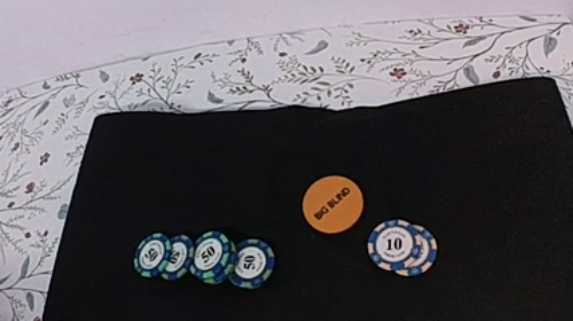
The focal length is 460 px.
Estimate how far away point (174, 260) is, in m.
0.369
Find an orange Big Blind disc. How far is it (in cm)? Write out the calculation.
Position in the image: (332, 203)
Endpoints: (303, 204), (362, 204)
Apparent span = 362 − 303 = 59 px
True span ≈ 4.7 cm
Depth = focal length × true span ÷ apparent span = 460 × 4.7 ÷ 59 = 36.6 cm
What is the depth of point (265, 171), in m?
0.388
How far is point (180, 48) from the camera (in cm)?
51.7
